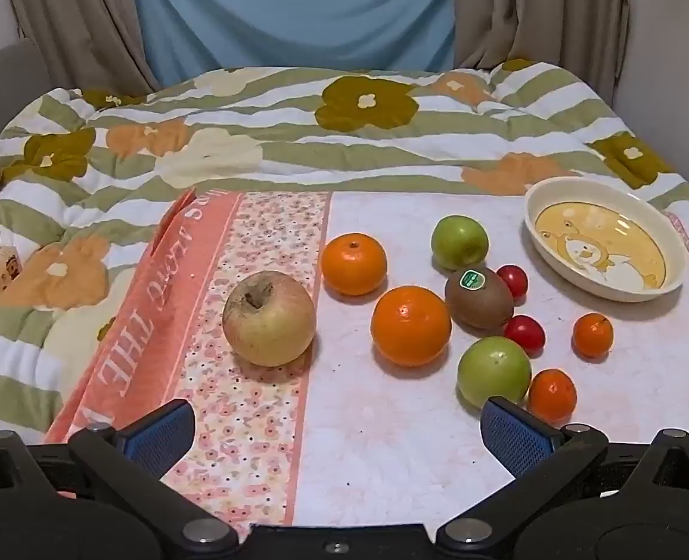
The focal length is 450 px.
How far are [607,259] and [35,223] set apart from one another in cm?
103.7

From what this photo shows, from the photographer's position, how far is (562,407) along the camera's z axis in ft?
0.927

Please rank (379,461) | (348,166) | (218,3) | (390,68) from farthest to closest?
(390,68) → (218,3) → (348,166) → (379,461)

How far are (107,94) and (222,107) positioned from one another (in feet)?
1.689

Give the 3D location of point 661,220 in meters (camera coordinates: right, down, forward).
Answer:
(0.374, -0.075, 0.426)

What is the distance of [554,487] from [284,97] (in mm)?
1225

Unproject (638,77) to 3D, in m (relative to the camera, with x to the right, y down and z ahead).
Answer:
(1.015, -0.713, 1.178)

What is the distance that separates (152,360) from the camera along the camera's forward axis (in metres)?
0.341

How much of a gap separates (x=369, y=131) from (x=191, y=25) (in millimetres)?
960

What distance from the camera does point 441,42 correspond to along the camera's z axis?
4.841 feet

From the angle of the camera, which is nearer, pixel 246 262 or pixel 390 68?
pixel 246 262

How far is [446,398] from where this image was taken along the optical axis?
1.058 feet

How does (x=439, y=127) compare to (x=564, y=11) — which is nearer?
(x=439, y=127)

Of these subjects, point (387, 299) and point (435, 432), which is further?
point (387, 299)

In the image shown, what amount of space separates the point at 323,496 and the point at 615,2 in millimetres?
1666

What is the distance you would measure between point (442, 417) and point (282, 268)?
21.5 centimetres

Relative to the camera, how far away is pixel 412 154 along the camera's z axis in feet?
3.060

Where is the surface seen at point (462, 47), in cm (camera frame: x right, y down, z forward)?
(40.5, -80.0, 134.1)

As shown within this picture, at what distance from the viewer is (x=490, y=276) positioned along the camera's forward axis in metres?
0.359

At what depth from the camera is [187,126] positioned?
106.6cm

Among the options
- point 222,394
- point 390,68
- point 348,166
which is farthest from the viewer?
point 390,68

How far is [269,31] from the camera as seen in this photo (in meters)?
1.438

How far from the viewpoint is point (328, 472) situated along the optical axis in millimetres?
283
